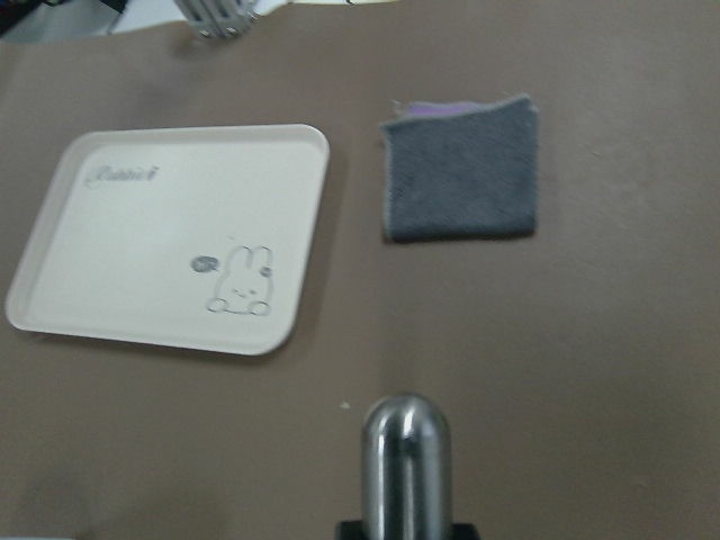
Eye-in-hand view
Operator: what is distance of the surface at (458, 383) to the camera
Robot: about 380 mm
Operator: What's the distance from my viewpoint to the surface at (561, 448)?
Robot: about 347 mm
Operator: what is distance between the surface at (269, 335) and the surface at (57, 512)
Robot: about 229 mm
